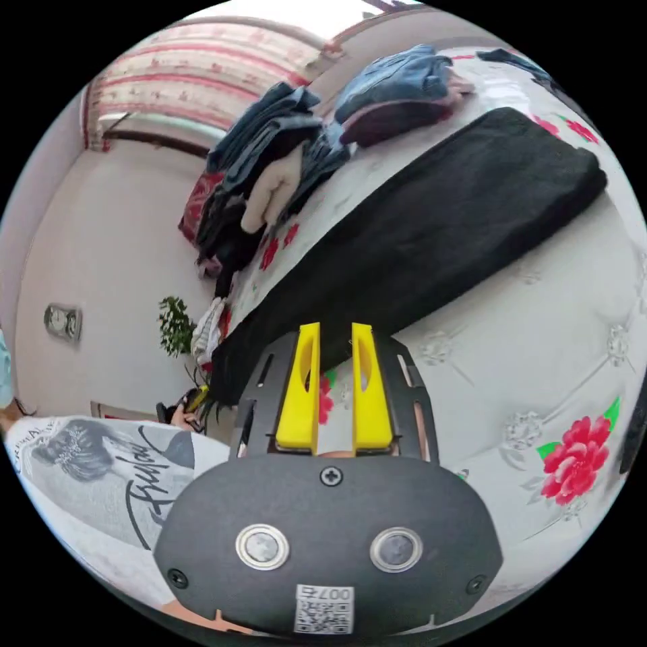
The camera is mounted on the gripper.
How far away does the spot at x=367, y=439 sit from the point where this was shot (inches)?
The distance from the camera to the spot at x=367, y=439 is 2.3 in.
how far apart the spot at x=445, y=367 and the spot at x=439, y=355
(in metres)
Straight-line distance, the spot at x=445, y=367 to the spot at x=439, y=355: 0.014 m.
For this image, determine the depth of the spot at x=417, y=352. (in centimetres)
Along the camera's viewing axis, the spot at x=417, y=352 is 19.3 cm out.
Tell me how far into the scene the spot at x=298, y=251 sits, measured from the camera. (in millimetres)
Measured from the camera, the spot at x=298, y=251 is 513 mm away.
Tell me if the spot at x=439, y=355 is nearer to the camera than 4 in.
No
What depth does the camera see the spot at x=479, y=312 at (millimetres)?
The estimated depth of the spot at x=479, y=312 from the camera is 147 mm.
